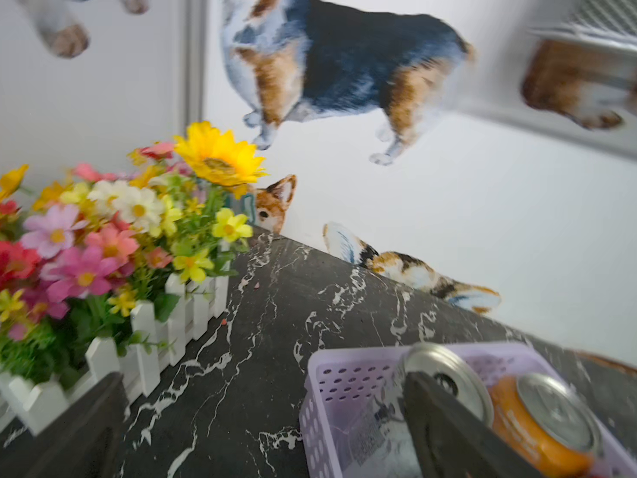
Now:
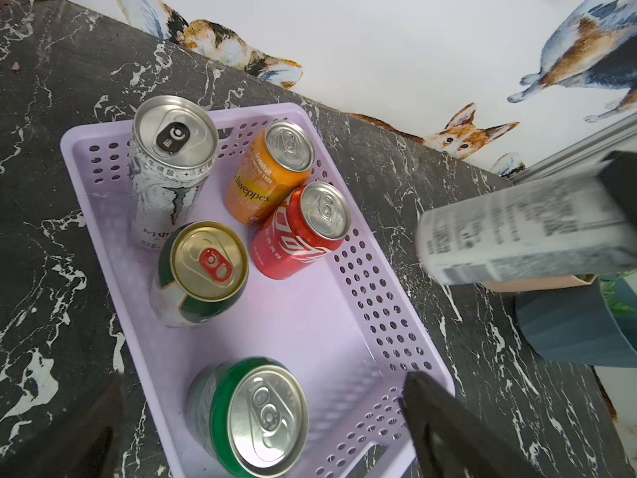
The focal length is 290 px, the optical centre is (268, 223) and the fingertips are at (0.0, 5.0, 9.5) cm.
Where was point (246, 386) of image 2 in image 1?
out of view
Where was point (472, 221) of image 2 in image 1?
out of view
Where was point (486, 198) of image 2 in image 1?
out of view
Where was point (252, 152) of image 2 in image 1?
[498, 407]
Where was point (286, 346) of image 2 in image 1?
out of view
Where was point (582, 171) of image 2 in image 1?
out of view
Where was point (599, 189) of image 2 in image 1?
out of view
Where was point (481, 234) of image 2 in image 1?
out of view
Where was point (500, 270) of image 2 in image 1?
out of view
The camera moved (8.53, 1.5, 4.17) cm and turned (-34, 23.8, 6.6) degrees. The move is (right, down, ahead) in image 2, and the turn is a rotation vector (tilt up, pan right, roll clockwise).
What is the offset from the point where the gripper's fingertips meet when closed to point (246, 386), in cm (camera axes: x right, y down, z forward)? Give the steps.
In image 1: out of view, so can't triangulate
Depth ≈ 18.1 cm
Right of the camera ≈ -1.4 cm
Down from the camera ≈ 9.6 cm
Offset = (right, down, depth) - fingertips = (-1.4, 9.6, 18.1) - (0.0, 5.0, 9.5) = (-1.4, 4.6, 8.6) cm
Would the fingertips close on that exact spot? no
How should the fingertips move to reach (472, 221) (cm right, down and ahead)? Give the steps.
In image 1: out of view, so can't triangulate
Depth ≈ 21.2 cm
Right of the camera = (x - centre x) · depth / focal length = (472 - 268) · 21.2 / 290 = 14.9 cm
Down from the camera = (y - centre y) · depth / focal length = (221 - 223) · 21.2 / 290 = -0.1 cm
Offset = (right, down, depth) - fingertips = (14.9, -0.1, 21.2) - (0.0, 5.0, 9.5) = (14.9, -5.1, 11.7) cm
Would the fingertips close on that exact spot? no
